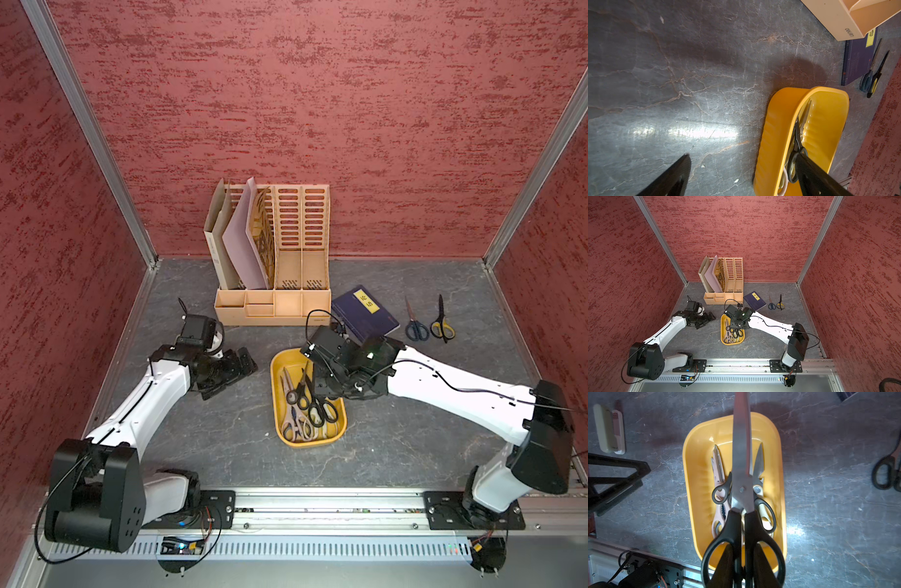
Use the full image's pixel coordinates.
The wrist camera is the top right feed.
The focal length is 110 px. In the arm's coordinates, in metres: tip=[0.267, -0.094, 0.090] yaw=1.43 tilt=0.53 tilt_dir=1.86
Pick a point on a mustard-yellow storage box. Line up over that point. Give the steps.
Mustard-yellow storage box: at (774, 135)
Spot straight below the gripper: (718, 120)
Error right in the picture: about 0.074 m
Error up in the picture: about -0.023 m
Picture right, in the arm's axes = (cos(yaw), sin(yaw)) = (cos(1.43), sin(1.43)) = (0.140, 0.990)
Picture up, in the arm's axes = (-sin(yaw), cos(yaw)) = (-0.990, 0.140)
Move = error right * picture right + error up * picture up = 0.074 * (0.140, 0.990) + (-0.023) * (-0.990, 0.140) = (0.033, 0.070) m
Goal = tip + move = (0.267, -0.094) + (0.033, 0.070) = (0.300, -0.024) m
Distance to move = sqrt(0.033^2 + 0.070^2) = 0.077 m
Lined up before the move (within 0.02 m)? 0.077 >= 0.02, so no
